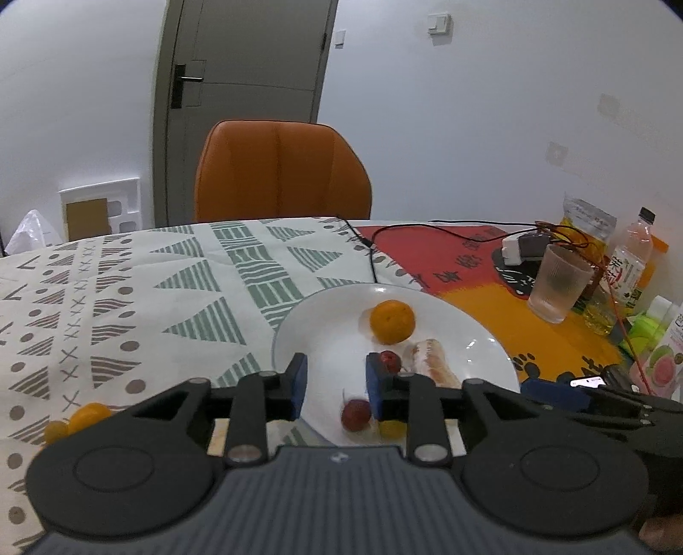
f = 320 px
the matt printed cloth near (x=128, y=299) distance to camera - 289 millimeters
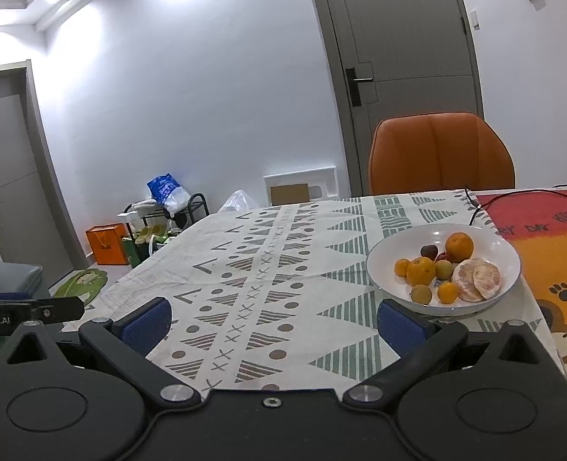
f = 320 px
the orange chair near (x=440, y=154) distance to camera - 905 millimeters
